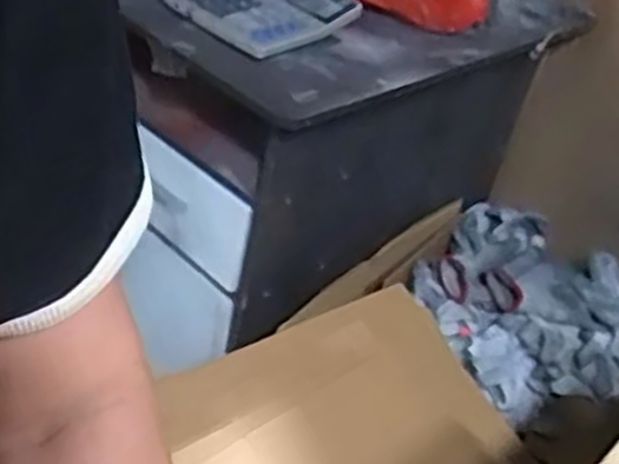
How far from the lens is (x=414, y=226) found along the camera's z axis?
134.8 centimetres

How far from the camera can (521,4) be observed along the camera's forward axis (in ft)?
4.446

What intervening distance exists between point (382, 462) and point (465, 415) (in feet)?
0.388

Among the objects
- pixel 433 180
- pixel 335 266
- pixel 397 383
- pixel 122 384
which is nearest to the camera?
pixel 122 384

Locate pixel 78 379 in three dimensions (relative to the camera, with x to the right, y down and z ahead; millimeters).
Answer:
(-88, 56, 341)

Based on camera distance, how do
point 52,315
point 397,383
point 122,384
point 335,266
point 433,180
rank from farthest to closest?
point 433,180, point 335,266, point 397,383, point 122,384, point 52,315

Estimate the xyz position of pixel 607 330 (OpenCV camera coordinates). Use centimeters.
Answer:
(43.5, 14.2, 137.6)

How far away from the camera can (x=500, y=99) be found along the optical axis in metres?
1.357

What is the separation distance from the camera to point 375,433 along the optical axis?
105.8 centimetres

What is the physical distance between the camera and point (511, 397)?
1273 millimetres

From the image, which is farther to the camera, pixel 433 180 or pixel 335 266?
pixel 433 180

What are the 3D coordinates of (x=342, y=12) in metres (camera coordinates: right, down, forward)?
(0.040, -0.266, 1.080)

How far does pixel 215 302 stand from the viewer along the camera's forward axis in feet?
3.676

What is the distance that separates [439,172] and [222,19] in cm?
49.2

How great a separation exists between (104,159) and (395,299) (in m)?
0.954

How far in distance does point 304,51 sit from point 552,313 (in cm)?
58.0

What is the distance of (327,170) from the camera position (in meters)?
1.102

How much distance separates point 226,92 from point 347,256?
1.152ft

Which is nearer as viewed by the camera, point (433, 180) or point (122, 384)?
point (122, 384)

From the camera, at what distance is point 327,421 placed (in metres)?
1.076

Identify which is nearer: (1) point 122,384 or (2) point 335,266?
(1) point 122,384

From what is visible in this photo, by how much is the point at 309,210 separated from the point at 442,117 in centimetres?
29.0

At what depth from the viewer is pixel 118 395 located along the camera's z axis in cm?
35.7
